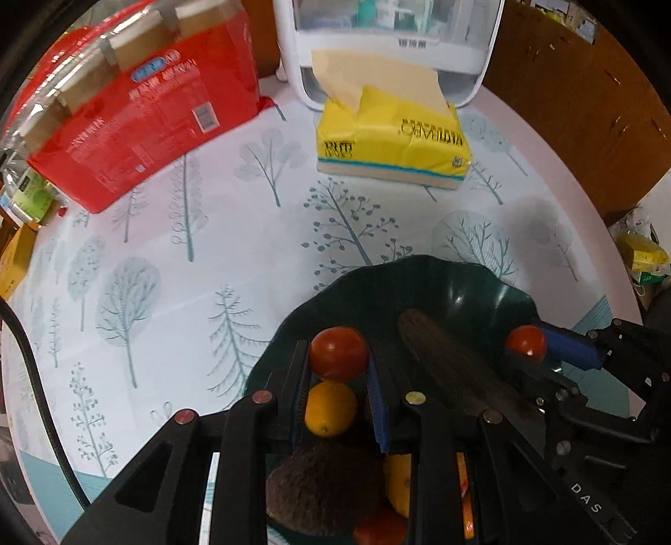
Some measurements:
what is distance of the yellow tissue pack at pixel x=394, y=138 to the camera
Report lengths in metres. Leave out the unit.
0.176
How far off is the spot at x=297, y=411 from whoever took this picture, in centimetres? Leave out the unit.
7.4
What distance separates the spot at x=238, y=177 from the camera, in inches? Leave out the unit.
8.9
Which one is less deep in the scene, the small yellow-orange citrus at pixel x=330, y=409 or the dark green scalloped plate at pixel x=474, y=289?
small yellow-orange citrus
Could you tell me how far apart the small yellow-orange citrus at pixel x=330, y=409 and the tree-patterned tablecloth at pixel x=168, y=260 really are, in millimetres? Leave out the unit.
187
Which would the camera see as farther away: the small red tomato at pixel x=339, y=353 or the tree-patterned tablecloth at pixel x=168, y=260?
tree-patterned tablecloth
